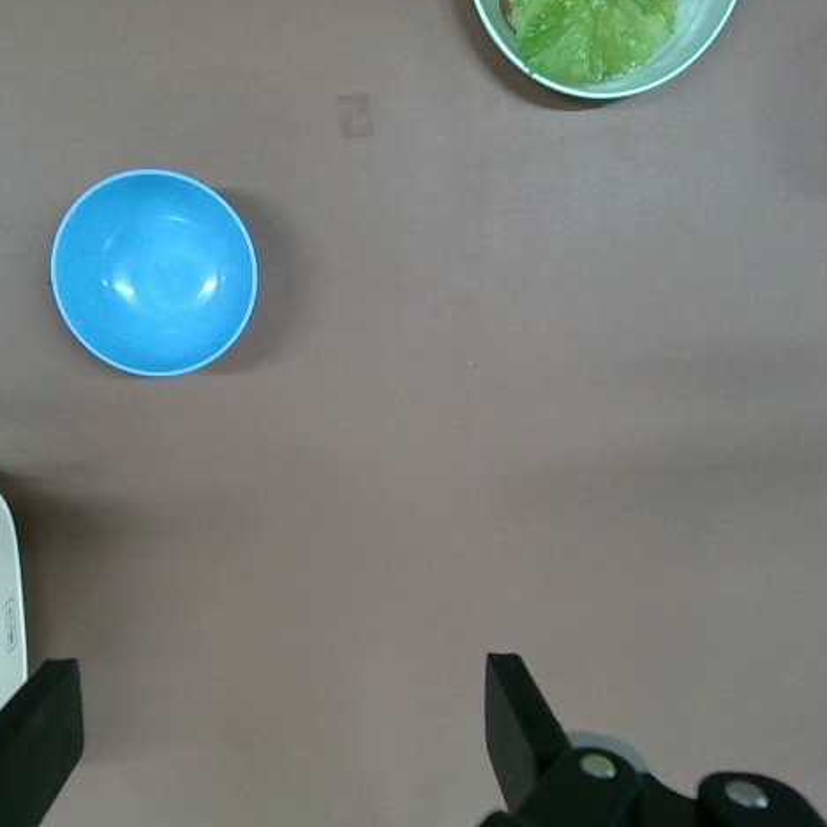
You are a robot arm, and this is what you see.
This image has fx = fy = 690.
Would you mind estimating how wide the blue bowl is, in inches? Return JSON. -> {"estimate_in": 5.4}
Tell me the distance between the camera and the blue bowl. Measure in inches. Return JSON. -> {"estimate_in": 19.5}
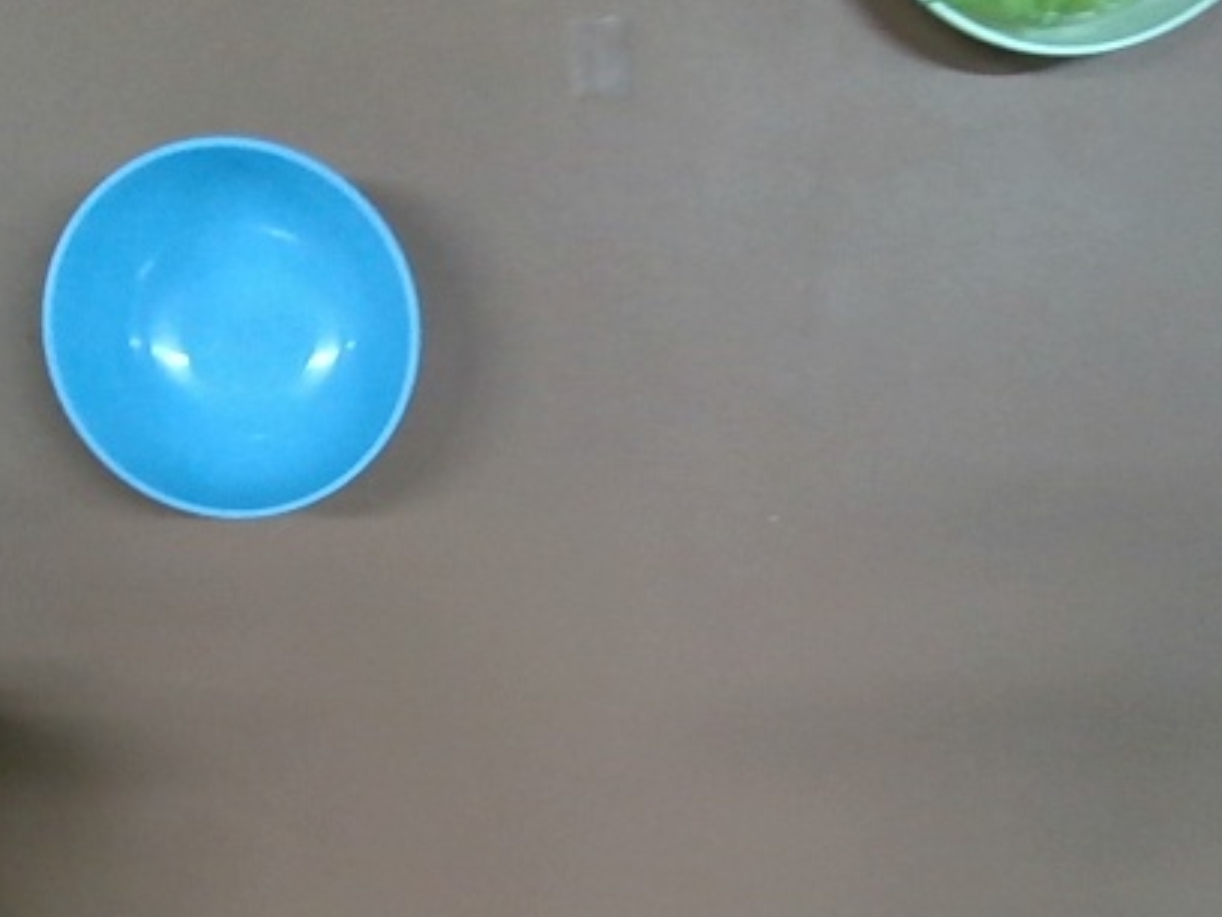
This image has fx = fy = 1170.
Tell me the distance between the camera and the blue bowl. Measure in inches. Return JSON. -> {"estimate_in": 18.3}
